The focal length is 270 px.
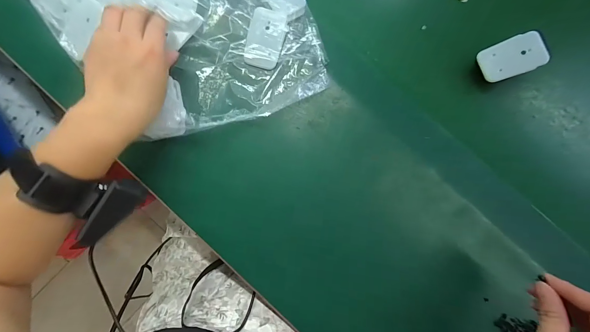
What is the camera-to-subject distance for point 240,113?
322 millimetres

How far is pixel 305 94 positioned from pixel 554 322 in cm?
31.8

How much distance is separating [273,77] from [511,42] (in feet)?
0.943

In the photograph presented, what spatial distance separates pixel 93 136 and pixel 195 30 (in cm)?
17.6

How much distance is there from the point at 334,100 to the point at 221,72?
0.143 m

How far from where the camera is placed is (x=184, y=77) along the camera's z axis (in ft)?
1.082

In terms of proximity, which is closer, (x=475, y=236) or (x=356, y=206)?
(x=475, y=236)

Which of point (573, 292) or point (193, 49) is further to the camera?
point (193, 49)

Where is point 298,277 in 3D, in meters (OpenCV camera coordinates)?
(0.005, 0.167, 0.409)

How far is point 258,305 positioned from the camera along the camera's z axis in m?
0.337

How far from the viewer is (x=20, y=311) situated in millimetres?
237

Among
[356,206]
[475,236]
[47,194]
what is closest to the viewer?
[47,194]

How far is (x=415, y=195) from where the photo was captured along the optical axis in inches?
13.33

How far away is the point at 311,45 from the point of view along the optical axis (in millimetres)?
334

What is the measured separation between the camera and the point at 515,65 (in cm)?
32.4

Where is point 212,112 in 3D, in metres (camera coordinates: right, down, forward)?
(-0.100, -0.065, 0.332)

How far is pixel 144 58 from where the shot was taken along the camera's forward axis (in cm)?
25.2

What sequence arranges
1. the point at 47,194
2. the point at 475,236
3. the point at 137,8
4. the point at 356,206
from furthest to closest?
1. the point at 356,206
2. the point at 475,236
3. the point at 137,8
4. the point at 47,194

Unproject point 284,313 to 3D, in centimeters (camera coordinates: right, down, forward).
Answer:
(-1.5, 21.4, 39.6)

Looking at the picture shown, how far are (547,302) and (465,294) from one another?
0.290 feet

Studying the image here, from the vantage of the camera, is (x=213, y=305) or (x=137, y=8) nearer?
(x=137, y=8)

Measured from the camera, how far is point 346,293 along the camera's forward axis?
0.370 m

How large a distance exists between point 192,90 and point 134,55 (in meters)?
0.086
